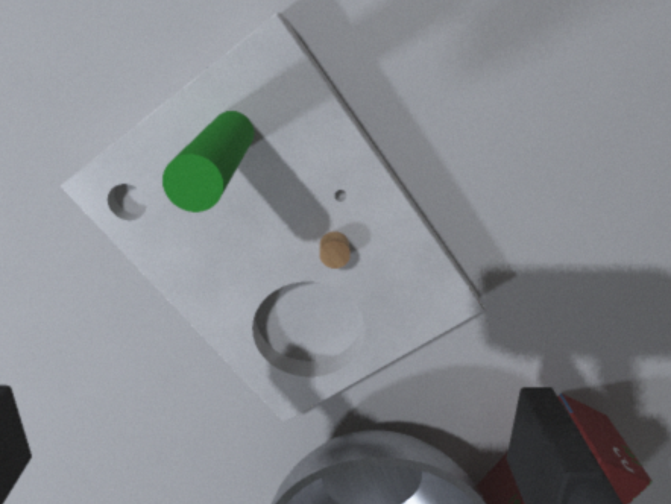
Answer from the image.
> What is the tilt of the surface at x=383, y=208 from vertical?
Approximately 90°
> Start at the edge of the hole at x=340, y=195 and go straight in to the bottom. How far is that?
Approximately 4 mm
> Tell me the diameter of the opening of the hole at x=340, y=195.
Approximately 5 mm
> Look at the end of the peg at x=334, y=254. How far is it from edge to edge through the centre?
Approximately 11 mm
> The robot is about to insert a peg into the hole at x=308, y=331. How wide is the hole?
Approximately 45 mm
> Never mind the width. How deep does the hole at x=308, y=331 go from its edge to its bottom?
Approximately 10 mm
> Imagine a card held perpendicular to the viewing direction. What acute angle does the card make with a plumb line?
Approximately 64°
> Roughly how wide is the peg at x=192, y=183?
Approximately 15 mm
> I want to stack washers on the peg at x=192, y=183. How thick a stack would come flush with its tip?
Approximately 57 mm
